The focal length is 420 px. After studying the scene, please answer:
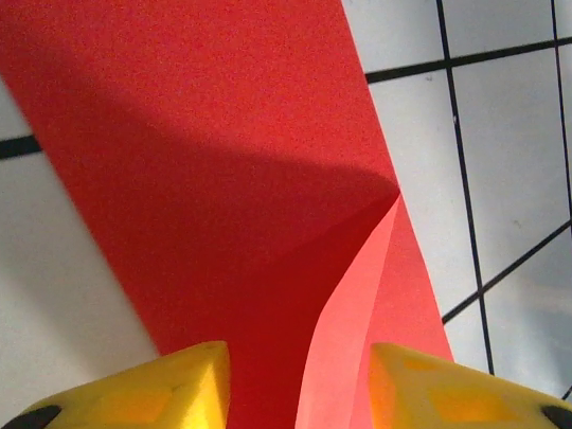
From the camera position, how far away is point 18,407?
0.087 meters

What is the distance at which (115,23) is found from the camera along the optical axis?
9.4cm

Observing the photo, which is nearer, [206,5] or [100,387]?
[100,387]

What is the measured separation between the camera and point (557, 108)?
22.3 centimetres

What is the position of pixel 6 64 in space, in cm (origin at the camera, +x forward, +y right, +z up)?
(8.3, -5.5, 3.0)

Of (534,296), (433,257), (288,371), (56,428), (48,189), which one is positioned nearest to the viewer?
(56,428)

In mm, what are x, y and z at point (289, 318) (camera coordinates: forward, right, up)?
(120, 1, -30)

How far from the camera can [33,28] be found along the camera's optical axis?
85 millimetres

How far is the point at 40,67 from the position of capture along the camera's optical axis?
0.282 feet

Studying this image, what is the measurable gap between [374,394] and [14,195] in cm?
8.7

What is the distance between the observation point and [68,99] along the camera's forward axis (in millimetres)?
89

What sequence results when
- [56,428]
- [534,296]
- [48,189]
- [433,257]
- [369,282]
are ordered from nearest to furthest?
[56,428], [48,189], [369,282], [433,257], [534,296]

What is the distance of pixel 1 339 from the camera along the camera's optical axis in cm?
8.5

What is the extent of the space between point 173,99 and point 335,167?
5.5 cm

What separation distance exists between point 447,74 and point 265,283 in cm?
11.3

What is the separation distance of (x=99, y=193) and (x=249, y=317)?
5.0cm

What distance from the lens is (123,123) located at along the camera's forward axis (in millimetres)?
96

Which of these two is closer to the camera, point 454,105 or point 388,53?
point 388,53

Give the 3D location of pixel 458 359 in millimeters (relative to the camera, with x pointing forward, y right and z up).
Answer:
(179, 74, -63)

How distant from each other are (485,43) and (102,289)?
0.588ft

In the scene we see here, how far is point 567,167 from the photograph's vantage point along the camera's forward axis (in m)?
0.233

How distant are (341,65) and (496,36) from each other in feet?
0.322

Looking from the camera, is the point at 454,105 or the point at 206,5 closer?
the point at 206,5
